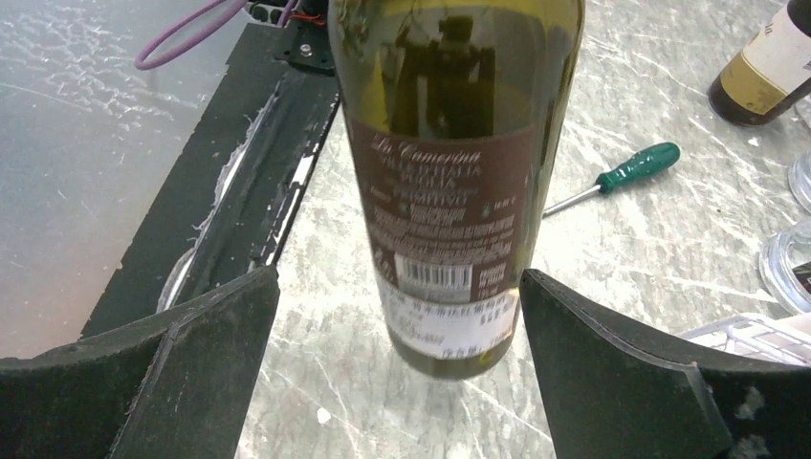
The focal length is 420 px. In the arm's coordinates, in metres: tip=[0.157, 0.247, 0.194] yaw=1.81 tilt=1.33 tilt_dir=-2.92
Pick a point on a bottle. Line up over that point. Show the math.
Bottle: pixel (449, 191)
Spot straight below the gripper: (394, 304)
Error right in the image: about 0.014 m
Error up in the image: about 0.015 m
Image right, in the arm's axes = (cos(yaw), sin(yaw)) = (cos(1.81), sin(1.81)) = (-0.237, 0.972)
Image up, in the arm's axes = (-sin(yaw), cos(yaw)) = (-0.972, -0.237)
Move = error right * image right + error up * image up = 0.014 * (-0.237, 0.972) + 0.015 * (-0.972, -0.237) = (-0.018, 0.010) m
New position = tip + move = (0.157, 0.247) + (-0.018, 0.010) = (0.139, 0.257) m
Length of the move = sqrt((-0.018)^2 + 0.010^2) = 0.021 m
Already lined up (within 0.02 m)? 0.021 >= 0.02, so no
